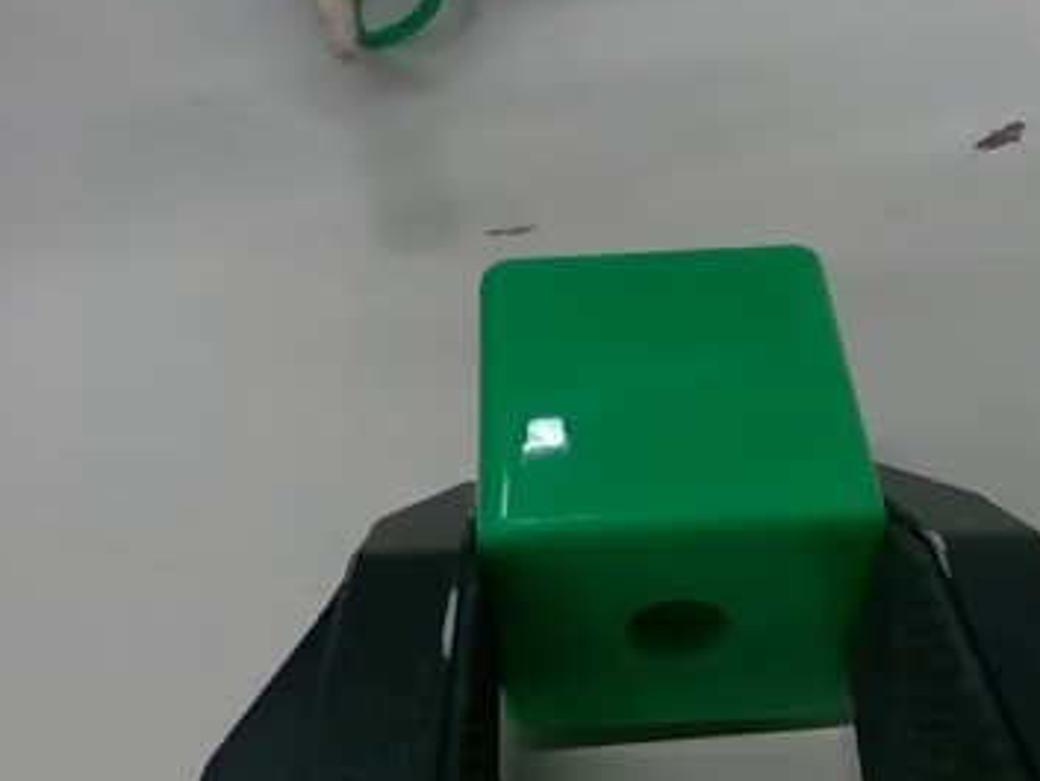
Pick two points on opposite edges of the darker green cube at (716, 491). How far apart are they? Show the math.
Actual span ≈ 2.8 cm
Edges: (479, 508), (879, 480)
Span in the image = sqrt((879 - 479)^2 + (508 - 480)^2) = 401 px
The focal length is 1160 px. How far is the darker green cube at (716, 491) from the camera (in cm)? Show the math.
Depth = focal length * actual span / span in the image = 1160 * 2.8 / 401 = 8.1 cm
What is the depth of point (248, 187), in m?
0.153
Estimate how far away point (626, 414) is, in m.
0.084
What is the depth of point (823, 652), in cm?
8.9
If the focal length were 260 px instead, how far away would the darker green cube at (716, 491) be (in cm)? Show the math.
Depth = focal length * actual span / span in the image = 260 * 2.8 / 401 = 1.8 cm
